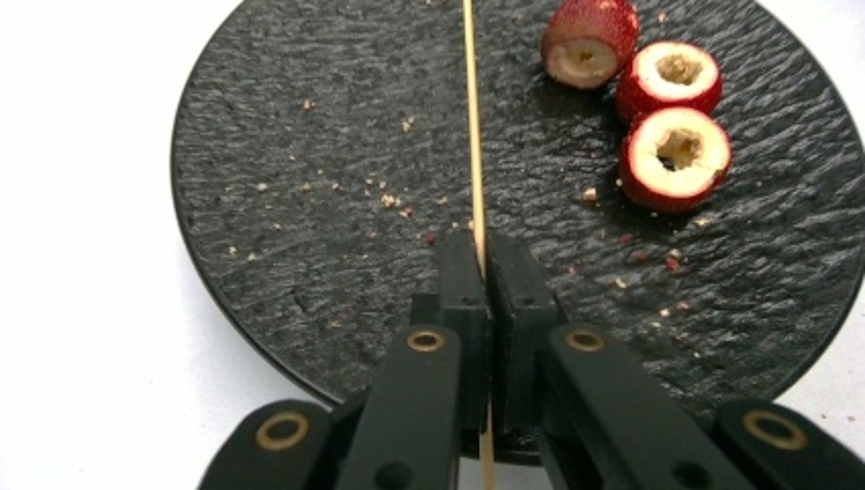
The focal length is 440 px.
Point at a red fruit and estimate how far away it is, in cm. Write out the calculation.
Pixel: (592, 27)
Edge pixels: (541, 44), (633, 44)
Size in pixels = 633 - 541 = 92 px
True size: about 2.9 cm
Distance = focal length * true size / size in pixels = 440 * 2.9 / 92 = 13.9 cm
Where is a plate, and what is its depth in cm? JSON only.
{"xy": [319, 152], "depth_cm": 14.0}
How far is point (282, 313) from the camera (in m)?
0.11
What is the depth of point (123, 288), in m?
0.13
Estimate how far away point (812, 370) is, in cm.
12.5
